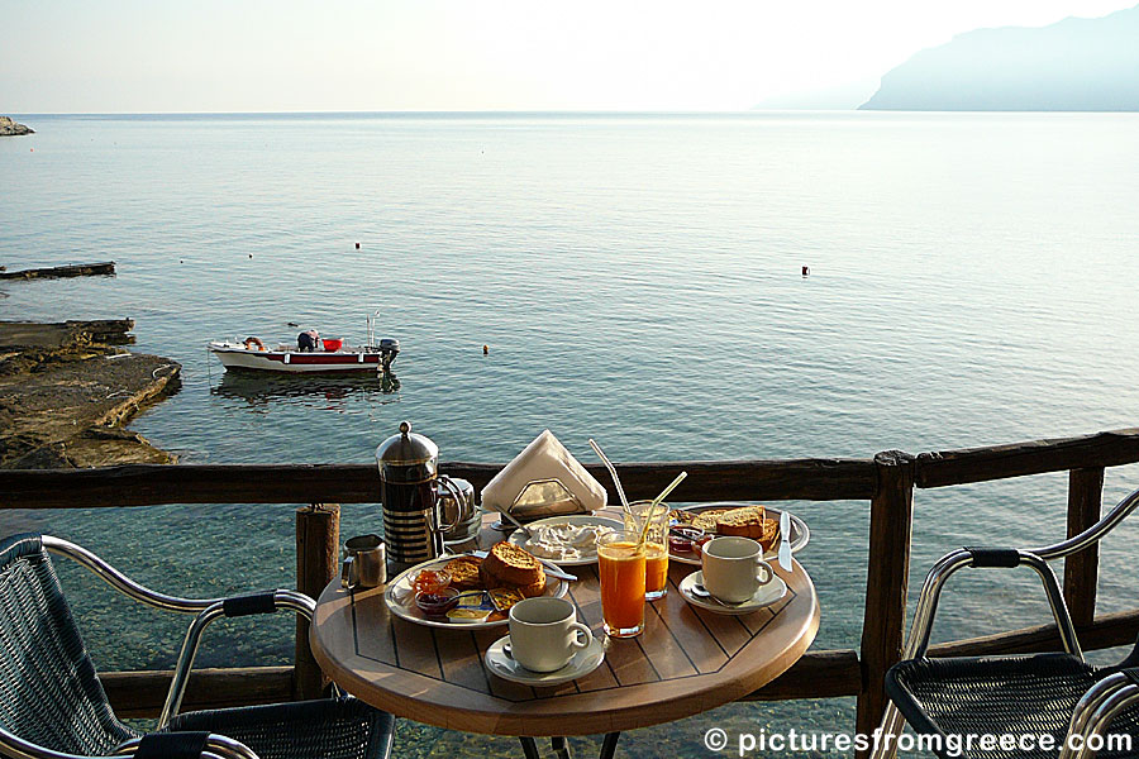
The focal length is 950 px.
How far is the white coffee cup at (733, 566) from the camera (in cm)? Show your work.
Opposite edges: (701, 570), (772, 570)
True size ≈ 13.9 cm
Size in pixels = 772 − 701 = 71 px
Depth = focal length × true size ÷ size in pixels = 950 × 13.9 ÷ 71 = 186.0 cm
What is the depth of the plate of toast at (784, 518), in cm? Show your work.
Opposite edges: (674, 553), (808, 544)
True size ≈ 30.6 cm
Size in pixels = √((808 − 674)² + (553 − 544)²) = 134 px
Depth = focal length × true size ÷ size in pixels = 950 × 30.6 ÷ 134 = 216.9 cm
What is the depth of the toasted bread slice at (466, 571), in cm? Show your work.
Opposite edges: (446, 571), (482, 571)
True size ≈ 7.5 cm
Size in pixels = 482 − 446 = 36 px
Depth = focal length × true size ÷ size in pixels = 950 × 7.5 ÷ 36 = 197.9 cm
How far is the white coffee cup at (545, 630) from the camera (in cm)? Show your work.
Opposite edges: (508, 636), (592, 636)
True size ≈ 14.1 cm
Size in pixels = 592 − 508 = 84 px
Depth = focal length × true size ÷ size in pixels = 950 × 14.1 ÷ 84 = 159.5 cm
